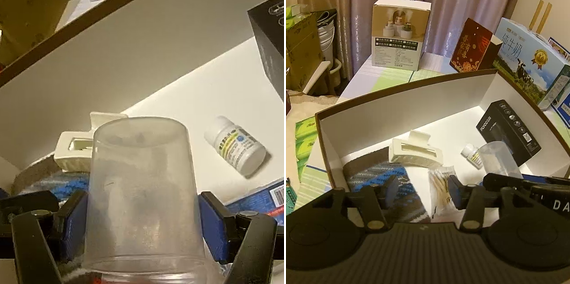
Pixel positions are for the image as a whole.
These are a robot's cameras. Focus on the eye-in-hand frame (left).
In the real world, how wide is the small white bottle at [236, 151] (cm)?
Probably around 2.7 cm.
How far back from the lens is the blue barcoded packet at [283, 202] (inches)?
Roughly 7.8 in from the viewpoint.
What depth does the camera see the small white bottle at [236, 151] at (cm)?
24.0 cm or so.
